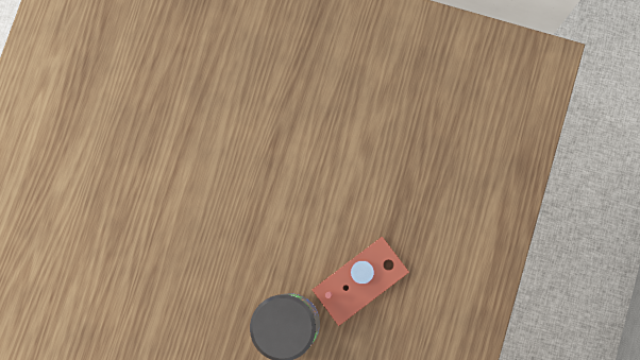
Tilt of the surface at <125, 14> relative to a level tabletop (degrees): 0 deg
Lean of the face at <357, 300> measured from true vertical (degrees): 90 deg
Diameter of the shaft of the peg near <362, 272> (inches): 1 inch
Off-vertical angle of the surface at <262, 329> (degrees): 90 deg
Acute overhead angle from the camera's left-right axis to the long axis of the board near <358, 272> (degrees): 37 deg
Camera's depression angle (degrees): 83 deg
